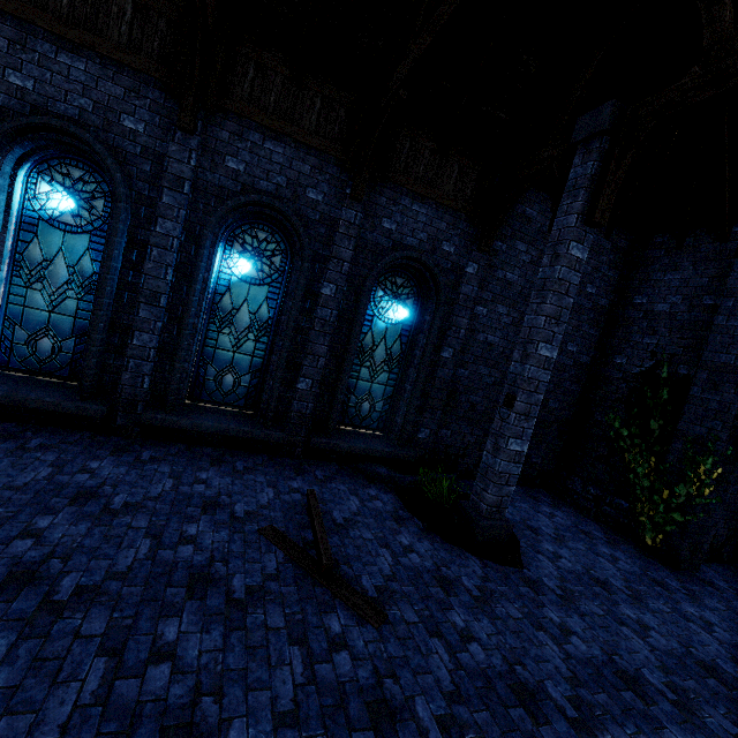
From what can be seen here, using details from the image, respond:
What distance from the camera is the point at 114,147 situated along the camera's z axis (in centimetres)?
583

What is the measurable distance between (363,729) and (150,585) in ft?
7.63

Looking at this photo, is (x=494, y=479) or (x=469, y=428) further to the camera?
(x=469, y=428)

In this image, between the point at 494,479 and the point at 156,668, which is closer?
the point at 156,668

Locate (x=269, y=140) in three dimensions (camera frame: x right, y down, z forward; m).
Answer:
(-1.76, -4.04, 6.52)

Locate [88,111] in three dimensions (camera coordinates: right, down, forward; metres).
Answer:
(-4.30, -3.95, 5.65)

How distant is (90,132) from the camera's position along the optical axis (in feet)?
18.7

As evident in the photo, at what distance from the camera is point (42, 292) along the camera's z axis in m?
6.18

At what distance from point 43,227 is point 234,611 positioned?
6.63 m

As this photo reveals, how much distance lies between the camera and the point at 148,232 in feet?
20.3

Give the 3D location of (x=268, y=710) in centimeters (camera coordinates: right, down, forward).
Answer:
(-76, 256, 277)

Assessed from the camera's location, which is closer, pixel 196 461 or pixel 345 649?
pixel 345 649

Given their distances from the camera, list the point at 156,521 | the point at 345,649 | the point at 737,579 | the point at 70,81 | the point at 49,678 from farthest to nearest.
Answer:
the point at 737,579 > the point at 70,81 > the point at 156,521 > the point at 345,649 > the point at 49,678

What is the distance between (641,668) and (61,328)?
9.65 m

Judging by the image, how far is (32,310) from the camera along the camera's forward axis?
618 centimetres

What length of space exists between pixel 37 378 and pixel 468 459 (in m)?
8.90

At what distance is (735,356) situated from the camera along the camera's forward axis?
7.05 meters

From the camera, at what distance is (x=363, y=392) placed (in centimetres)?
838

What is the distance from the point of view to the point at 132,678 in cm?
274

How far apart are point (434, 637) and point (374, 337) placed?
18.4 ft

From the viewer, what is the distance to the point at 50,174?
5.94 meters

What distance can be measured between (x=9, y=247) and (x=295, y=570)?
22.1ft

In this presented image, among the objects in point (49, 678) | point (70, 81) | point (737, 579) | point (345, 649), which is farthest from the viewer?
point (737, 579)
